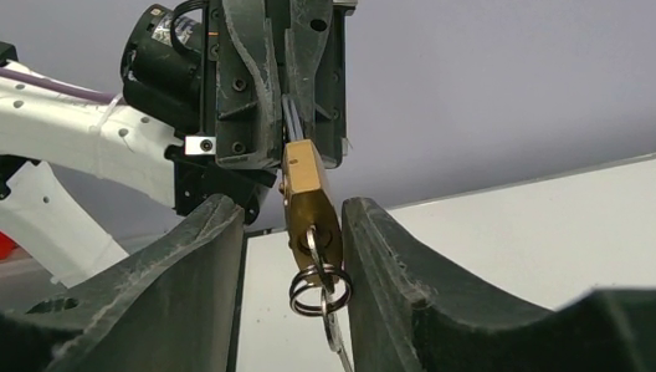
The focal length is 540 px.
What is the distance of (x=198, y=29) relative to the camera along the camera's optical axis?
1.079 feet

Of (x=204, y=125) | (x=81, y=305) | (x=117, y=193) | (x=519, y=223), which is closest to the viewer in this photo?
(x=81, y=305)

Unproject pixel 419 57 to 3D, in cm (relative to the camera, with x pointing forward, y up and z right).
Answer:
(71.4, 17.2, 12.2)

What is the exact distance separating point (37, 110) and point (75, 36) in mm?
325

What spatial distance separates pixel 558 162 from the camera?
33.04 inches

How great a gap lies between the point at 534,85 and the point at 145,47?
59.3 cm

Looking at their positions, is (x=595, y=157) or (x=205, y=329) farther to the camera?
(x=595, y=157)

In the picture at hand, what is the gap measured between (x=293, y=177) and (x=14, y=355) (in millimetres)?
101

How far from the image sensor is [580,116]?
2.596 feet

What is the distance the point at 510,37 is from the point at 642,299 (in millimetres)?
733

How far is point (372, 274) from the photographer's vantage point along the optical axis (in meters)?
0.101

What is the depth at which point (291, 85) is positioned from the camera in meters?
0.206

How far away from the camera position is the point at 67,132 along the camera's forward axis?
384 mm

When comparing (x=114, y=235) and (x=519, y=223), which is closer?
(x=519, y=223)

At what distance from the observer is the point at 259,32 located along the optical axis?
22.8 cm

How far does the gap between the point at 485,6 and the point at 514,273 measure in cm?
33.6

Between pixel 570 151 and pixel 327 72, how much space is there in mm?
677

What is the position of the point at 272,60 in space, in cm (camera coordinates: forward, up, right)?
(21.5, 5.1, -2.3)

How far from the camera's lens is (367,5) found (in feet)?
2.179

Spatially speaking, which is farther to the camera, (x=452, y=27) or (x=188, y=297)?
(x=452, y=27)

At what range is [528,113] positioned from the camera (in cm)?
78.1

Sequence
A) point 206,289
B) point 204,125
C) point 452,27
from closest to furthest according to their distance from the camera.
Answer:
point 206,289, point 204,125, point 452,27

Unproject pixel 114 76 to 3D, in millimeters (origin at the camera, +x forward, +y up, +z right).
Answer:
(697, 147, -287)
